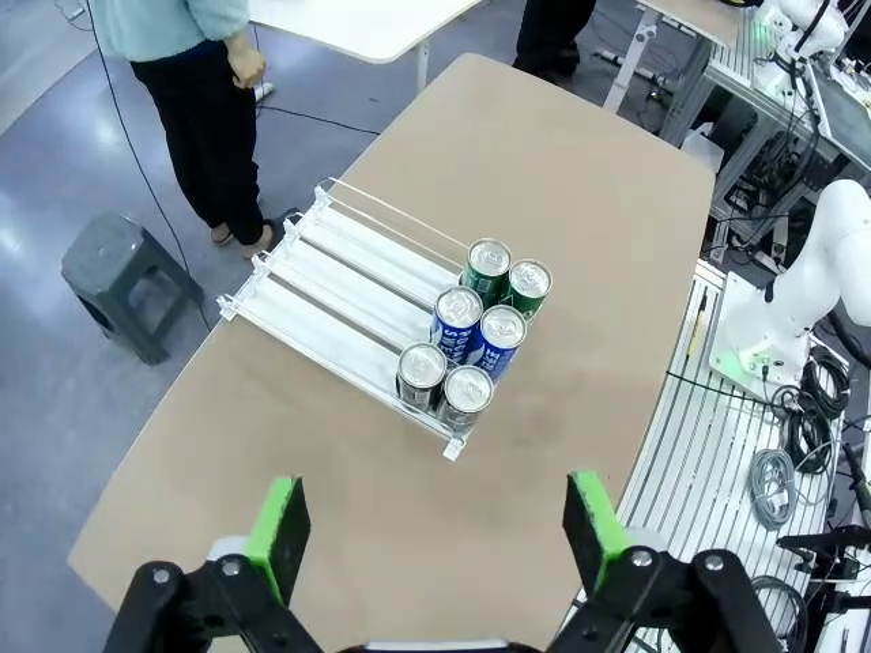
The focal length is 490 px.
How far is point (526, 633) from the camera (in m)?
0.52
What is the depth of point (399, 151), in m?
0.80
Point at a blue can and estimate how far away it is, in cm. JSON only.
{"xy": [500, 332], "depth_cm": 52.1}
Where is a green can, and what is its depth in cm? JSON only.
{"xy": [531, 279], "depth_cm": 55.3}
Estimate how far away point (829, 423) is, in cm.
79.2
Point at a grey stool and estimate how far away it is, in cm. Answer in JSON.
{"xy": [113, 255], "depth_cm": 119.6}
